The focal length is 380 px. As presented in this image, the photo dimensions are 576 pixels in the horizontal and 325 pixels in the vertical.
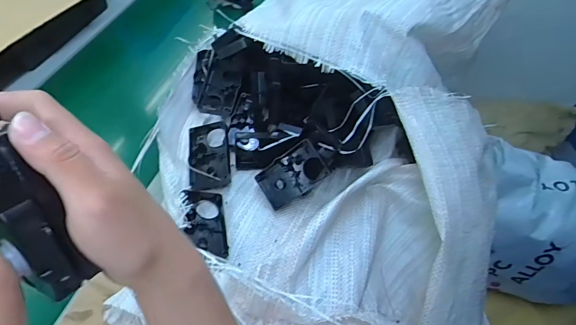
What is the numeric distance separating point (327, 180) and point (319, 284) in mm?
165

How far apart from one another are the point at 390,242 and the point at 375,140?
0.580 ft

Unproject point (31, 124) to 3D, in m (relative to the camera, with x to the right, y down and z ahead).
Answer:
(-0.134, -0.020, 0.199)

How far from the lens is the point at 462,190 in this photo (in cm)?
48.1

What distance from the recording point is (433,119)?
52.3cm

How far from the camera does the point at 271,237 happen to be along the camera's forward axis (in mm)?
530

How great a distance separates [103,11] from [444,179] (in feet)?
2.541

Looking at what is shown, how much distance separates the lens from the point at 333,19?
0.570 m

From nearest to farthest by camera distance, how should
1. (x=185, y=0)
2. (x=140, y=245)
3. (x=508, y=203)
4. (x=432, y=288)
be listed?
1. (x=140, y=245)
2. (x=432, y=288)
3. (x=508, y=203)
4. (x=185, y=0)

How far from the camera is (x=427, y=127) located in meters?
0.519

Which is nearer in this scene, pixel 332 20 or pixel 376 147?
pixel 332 20

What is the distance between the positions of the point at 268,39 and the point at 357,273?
37.7 centimetres

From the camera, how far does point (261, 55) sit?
24.02 inches

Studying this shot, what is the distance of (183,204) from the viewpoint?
1.604ft

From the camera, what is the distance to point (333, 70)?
56.7cm

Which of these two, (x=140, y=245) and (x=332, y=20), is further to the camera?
(x=332, y=20)

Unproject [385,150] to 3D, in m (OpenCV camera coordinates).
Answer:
(0.163, -0.020, 0.631)

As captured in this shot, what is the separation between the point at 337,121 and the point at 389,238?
205mm

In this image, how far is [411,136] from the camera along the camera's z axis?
0.520 meters

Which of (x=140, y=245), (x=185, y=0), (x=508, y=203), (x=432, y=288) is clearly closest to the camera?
(x=140, y=245)

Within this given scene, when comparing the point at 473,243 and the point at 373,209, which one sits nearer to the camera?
the point at 473,243

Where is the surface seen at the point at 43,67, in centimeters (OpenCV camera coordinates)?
(-46.2, -17.9, 71.6)

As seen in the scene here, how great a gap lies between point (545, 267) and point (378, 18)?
699mm
